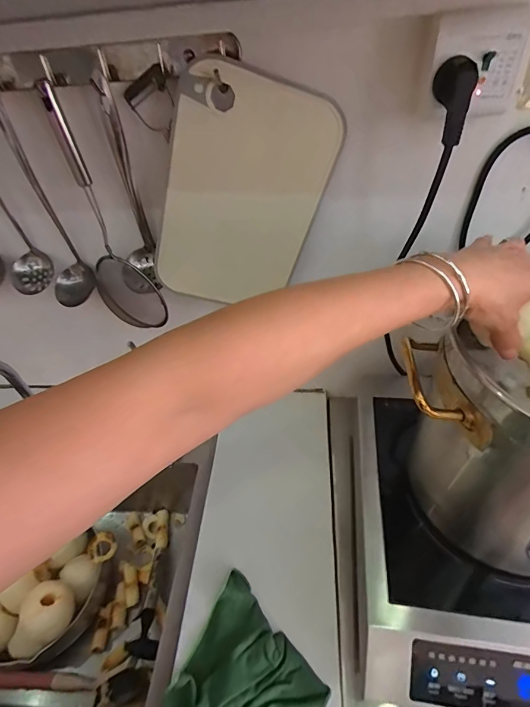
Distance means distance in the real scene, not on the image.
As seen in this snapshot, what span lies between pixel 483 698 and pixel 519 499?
0.690 feet

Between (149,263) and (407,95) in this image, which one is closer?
(407,95)

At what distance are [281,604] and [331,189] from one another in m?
0.61

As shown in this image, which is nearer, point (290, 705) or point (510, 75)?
point (510, 75)

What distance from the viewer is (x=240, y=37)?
1.312 feet

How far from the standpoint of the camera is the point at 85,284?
1.998 feet

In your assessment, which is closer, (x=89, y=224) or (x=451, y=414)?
(x=451, y=414)

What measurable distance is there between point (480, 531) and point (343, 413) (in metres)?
0.35

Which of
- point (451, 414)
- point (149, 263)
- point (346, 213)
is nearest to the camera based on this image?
point (451, 414)

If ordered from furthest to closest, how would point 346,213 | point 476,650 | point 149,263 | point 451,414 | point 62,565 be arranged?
point 62,565
point 149,263
point 346,213
point 476,650
point 451,414

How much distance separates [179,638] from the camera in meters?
0.50

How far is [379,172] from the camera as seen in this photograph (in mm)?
482

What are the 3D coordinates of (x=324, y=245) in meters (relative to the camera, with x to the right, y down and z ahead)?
(0.085, -0.154, 0.536)

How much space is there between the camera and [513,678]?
0.39 m

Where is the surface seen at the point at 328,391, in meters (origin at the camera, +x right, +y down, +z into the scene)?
(0.130, 0.079, 0.776)

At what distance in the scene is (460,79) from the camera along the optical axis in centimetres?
34.7

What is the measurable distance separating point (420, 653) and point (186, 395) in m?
0.41

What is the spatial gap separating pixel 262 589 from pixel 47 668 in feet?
1.23

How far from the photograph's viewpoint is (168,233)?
50.8 centimetres

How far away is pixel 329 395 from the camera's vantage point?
2.557ft

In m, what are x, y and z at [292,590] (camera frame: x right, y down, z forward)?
(0.042, 0.370, 0.587)

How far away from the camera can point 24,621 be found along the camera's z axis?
0.59 m

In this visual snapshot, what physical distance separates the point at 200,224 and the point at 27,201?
505 mm
